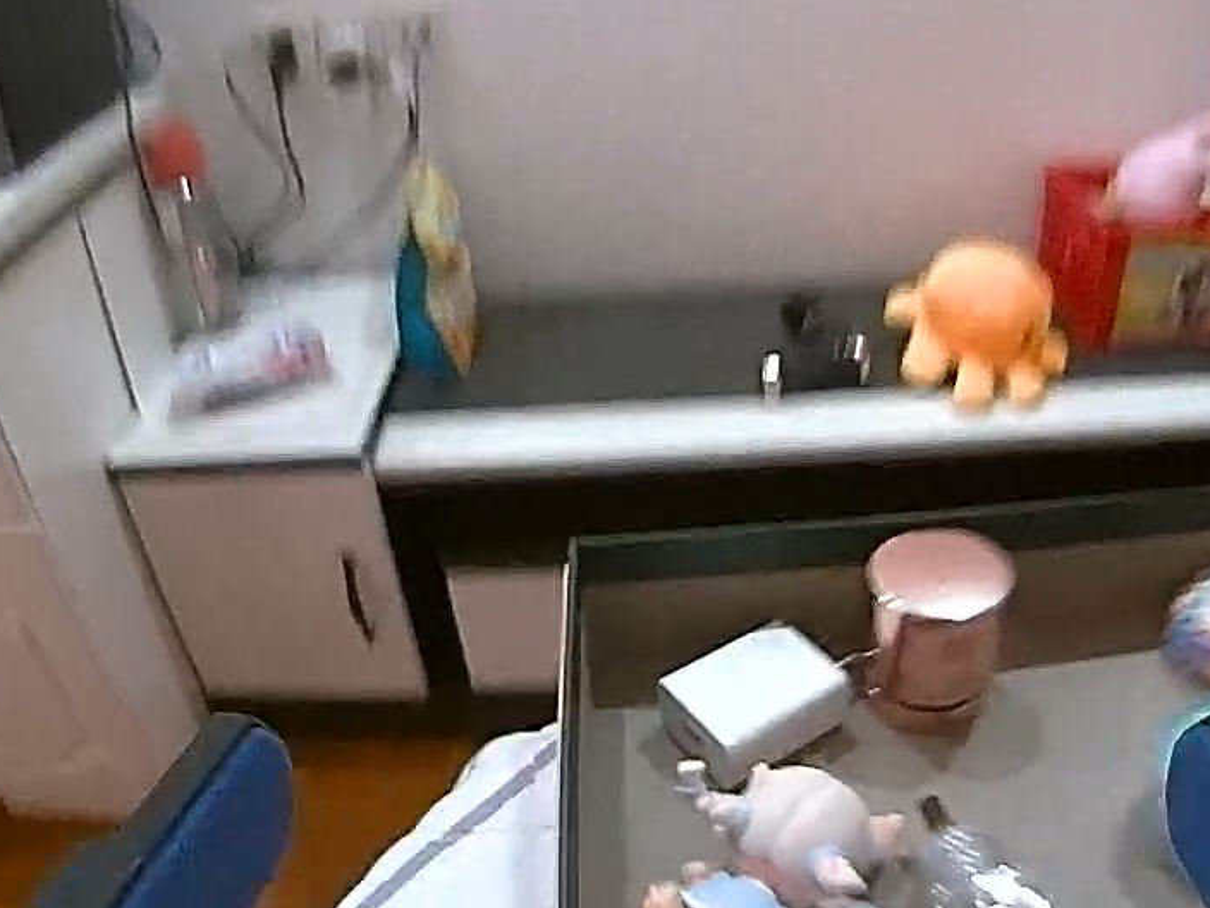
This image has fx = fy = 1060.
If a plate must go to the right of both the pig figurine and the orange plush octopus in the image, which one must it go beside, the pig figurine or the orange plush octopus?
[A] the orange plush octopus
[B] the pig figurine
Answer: A
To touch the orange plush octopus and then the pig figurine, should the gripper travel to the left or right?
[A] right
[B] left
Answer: B
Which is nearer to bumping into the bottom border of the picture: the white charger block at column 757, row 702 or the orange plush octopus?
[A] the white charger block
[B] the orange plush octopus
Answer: A
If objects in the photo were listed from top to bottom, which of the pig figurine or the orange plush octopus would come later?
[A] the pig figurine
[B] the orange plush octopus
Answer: A
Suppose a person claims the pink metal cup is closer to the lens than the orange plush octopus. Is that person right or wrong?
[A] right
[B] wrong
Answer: A
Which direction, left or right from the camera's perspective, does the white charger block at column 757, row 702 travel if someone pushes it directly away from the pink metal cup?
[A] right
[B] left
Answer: B
